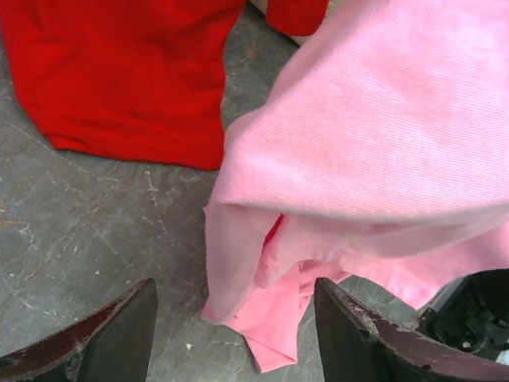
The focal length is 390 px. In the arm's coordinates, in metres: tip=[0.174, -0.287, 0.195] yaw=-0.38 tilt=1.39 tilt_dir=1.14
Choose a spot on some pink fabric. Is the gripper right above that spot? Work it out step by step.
Pink fabric: pixel (391, 164)
Going straight down, the gripper lands at: (169, 370)
Offset right in the picture ≈ 0.031 m
Offset up in the picture ≈ 0.019 m
Picture right, in the arm's axes = (cos(yaw), sin(yaw)) = (cos(-0.38), sin(-0.38)) = (0.929, -0.371)
Picture up, in the arm's axes = (-sin(yaw), cos(yaw)) = (0.371, 0.929)
Move = offset right × picture right + offset up × picture up = 0.031 × (0.929, -0.371) + 0.019 × (0.371, 0.929) = (0.036, 0.006) m
Target = tip + move = (0.174, -0.287) + (0.036, 0.006) = (0.210, -0.281) m
Distance to move = √(0.036² + 0.006²) = 0.036 m
Lined up (within 0.02 m)? 0.036 ≥ 0.02, so no
